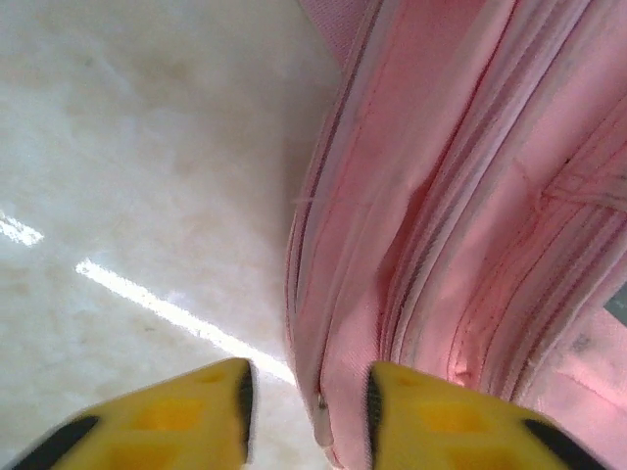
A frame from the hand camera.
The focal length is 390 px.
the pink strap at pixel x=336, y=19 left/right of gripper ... Right.
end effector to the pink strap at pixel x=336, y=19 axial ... 11 centimetres.
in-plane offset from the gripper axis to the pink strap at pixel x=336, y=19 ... Right 1 centimetre, up 8 centimetres.
